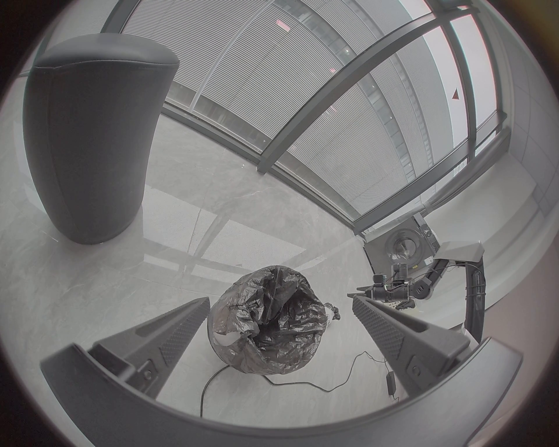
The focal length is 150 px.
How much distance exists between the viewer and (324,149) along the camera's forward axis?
3.553ft

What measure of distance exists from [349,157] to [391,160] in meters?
0.456

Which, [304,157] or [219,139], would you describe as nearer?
[219,139]

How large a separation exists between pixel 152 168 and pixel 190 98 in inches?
24.41

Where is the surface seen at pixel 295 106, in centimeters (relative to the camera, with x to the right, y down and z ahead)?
(10.9, -77.9, 83.5)

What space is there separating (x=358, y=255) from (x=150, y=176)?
71.46 inches

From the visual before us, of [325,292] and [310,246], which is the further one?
[310,246]

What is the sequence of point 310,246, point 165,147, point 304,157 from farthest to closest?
point 304,157, point 310,246, point 165,147

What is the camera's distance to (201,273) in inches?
17.58

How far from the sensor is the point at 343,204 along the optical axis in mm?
1629

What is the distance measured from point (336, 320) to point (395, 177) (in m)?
1.488

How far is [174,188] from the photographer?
0.525 m

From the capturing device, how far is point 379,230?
179.7 centimetres

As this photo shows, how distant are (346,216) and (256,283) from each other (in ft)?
5.746

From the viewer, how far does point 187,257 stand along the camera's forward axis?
1.446 ft

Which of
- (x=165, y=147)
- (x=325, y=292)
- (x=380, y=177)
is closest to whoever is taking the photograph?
(x=165, y=147)

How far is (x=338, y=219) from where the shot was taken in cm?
169.9

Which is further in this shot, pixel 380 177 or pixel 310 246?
pixel 380 177

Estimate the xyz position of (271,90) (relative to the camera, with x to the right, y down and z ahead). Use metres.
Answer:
(-0.050, -0.836, 0.739)

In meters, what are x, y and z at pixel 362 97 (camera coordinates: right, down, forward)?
(0.561, -0.859, 0.742)

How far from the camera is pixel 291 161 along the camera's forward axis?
1.176 metres

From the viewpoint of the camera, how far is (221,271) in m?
0.499

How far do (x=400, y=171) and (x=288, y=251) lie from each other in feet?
4.755
